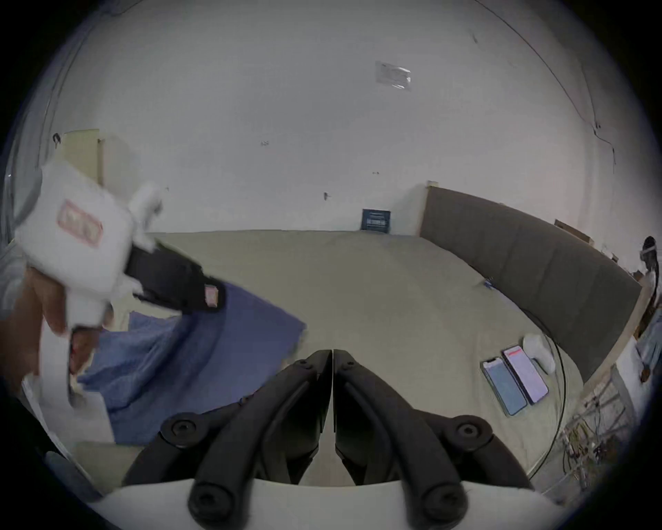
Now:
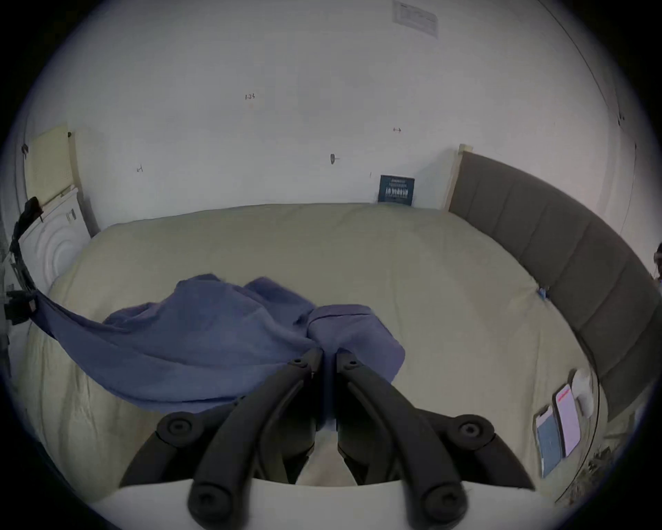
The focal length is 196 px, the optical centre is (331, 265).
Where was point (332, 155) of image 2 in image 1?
[325, 193]
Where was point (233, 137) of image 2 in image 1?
[249, 174]
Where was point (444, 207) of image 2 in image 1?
[415, 233]
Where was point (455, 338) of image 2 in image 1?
[405, 305]
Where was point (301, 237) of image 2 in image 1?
[301, 251]
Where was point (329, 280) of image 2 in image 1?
[320, 273]
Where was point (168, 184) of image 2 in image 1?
[190, 205]
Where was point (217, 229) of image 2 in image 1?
[236, 243]
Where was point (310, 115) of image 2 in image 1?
[309, 161]
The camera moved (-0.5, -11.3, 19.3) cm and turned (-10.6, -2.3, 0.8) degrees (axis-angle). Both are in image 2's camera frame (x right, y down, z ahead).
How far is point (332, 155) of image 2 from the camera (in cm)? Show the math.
Same point in image 1: (325, 193)
Lens distortion: too large to triangulate
Estimated depth ≈ 72.2 cm
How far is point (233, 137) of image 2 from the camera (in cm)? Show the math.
Same point in image 1: (249, 174)
Lens distortion: too large to triangulate
Estimated depth ≈ 61.3 cm
